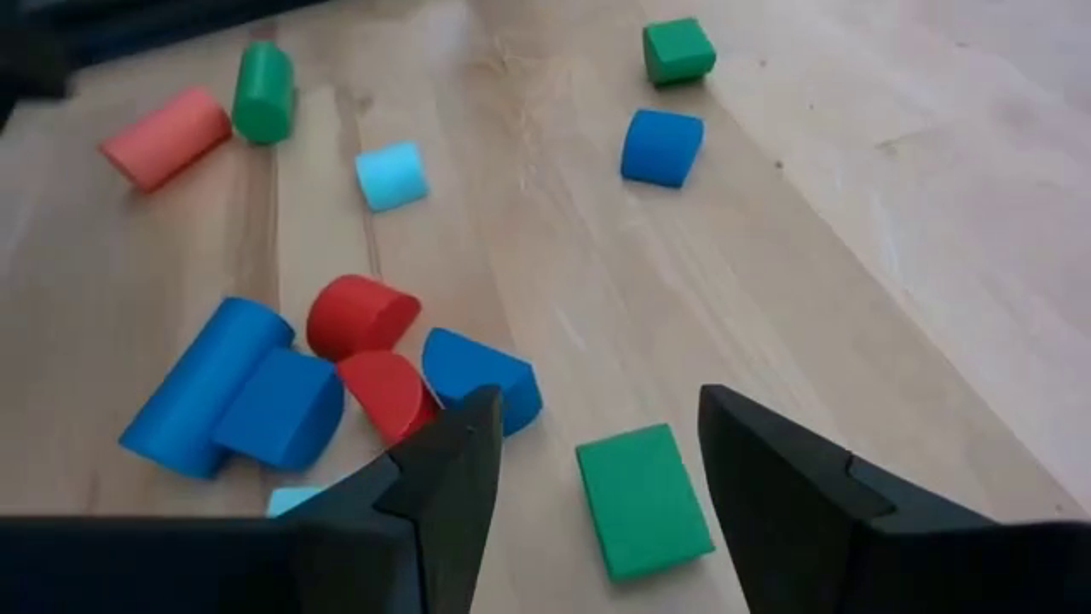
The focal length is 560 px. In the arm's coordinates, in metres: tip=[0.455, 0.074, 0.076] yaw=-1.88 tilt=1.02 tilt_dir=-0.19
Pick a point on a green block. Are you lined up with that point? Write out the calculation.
Green block: at (643, 500)
Spot straight below the gripper: (624, 500)
Error right in the image ≈ 0.005 m
Error up in the image ≈ 0.000 m
Image right, in the arm's axes = (cos(yaw), sin(yaw)) = (cos(-1.88), sin(-1.88)) = (-0.304, -0.953)
Image up, in the arm's axes = (-sin(yaw), cos(yaw)) = (0.953, -0.304)
Move = error right × image right + error up × image up = 0.005 × (-0.304, -0.953) + 0.000 × (0.953, -0.304) = (-0.002, -0.005) m
New position = tip + move = (0.455, 0.074) + (-0.002, -0.005) = (0.453, 0.069) m
Distance to move = √((-0.002)² + (-0.005)²) = 0.005 m
Lined up (within 0.02 m)? 0.005 < 0.02, so yes
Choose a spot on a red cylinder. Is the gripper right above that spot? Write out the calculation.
Red cylinder: at (162, 139)
Spot straight below the gripper: (624, 500)
Error right in the image ≈ -0.231 m
Error up in the image ≈ 0.202 m
Image right, in the arm's axes = (cos(yaw), sin(yaw)) = (cos(-1.88), sin(-1.88)) = (-0.304, -0.953)
Image up, in the arm's axes = (-sin(yaw), cos(yaw)) = (0.953, -0.304)
Move = error right × image right + error up × image up = -0.231 × (-0.304, -0.953) + 0.202 × (0.953, -0.304) = (0.263, 0.159) m
New position = tip + move = (0.455, 0.074) + (0.263, 0.159) = (0.718, 0.233) m
Distance to move = √(0.263² + 0.159²) = 0.307 m
Lined up (within 0.02 m)? 0.307 ≥ 0.02, so no
